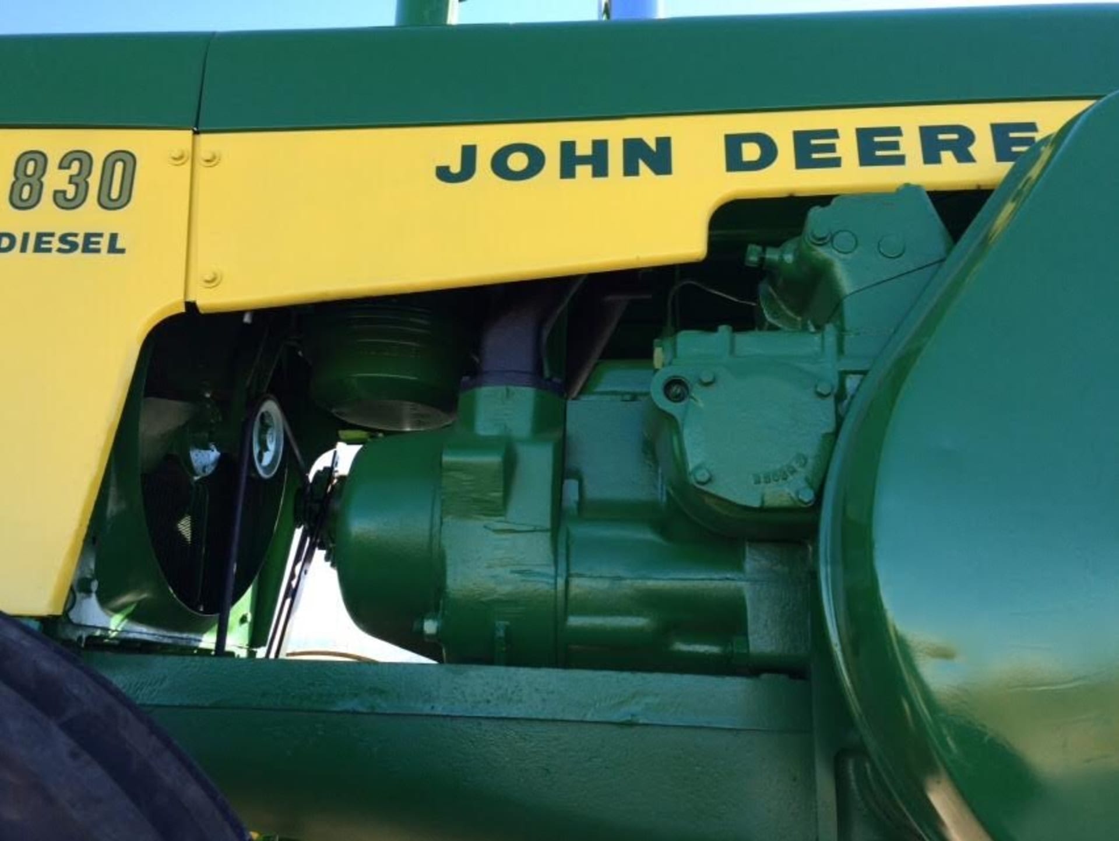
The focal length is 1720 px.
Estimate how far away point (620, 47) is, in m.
1.812
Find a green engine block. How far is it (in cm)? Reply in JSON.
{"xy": [641, 478], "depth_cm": 180.2}
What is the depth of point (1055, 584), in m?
1.407
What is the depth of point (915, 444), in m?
1.454
